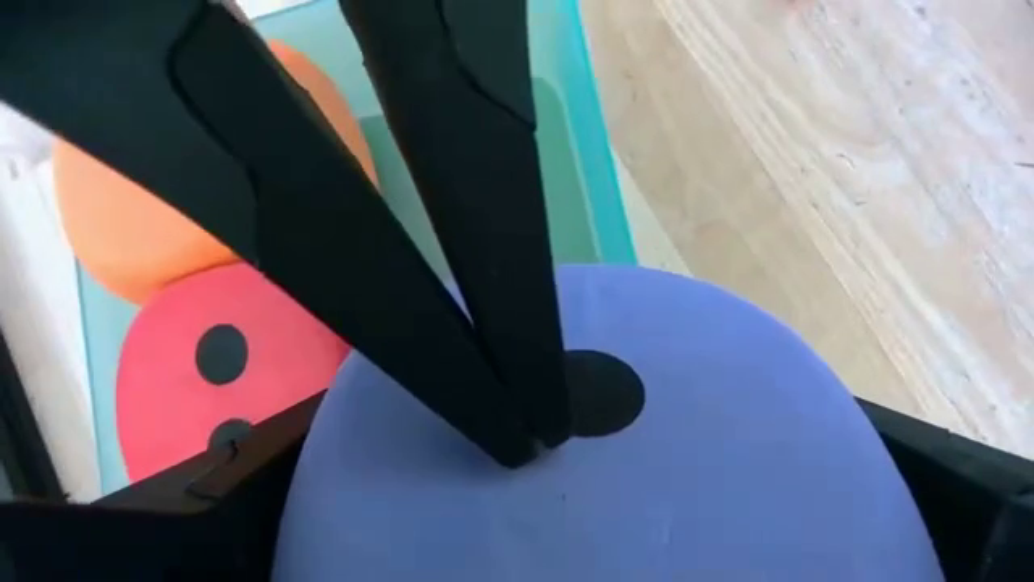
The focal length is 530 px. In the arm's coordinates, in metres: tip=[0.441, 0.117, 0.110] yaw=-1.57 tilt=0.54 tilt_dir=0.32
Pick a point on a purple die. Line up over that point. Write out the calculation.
Purple die: at (647, 437)
Going straight down, the gripper lands at: (569, 387)
Offset right in the picture ≈ 0.014 m
Offset up in the picture ≈ -0.007 m
Picture right, in the arm's axes = (cos(yaw), sin(yaw)) = (cos(-1.57), sin(-1.57)) = (0.001, -1.000)
Picture up, in the arm's axes = (-sin(yaw), cos(yaw)) = (1.000, 0.001)
Move = offset right × picture right + offset up × picture up = 0.014 × (0.001, -1.000) + (-0.007) × (1.000, 0.001) = (-0.007, -0.014) m
Goal = tip + move = (0.441, 0.117) + (-0.007, -0.014) = (0.434, 0.103) m
Distance to move = √((-0.007)² + (-0.014)²) = 0.016 m
Lined up before moving (within 0.02 m)? 0.016 < 0.02, so yes
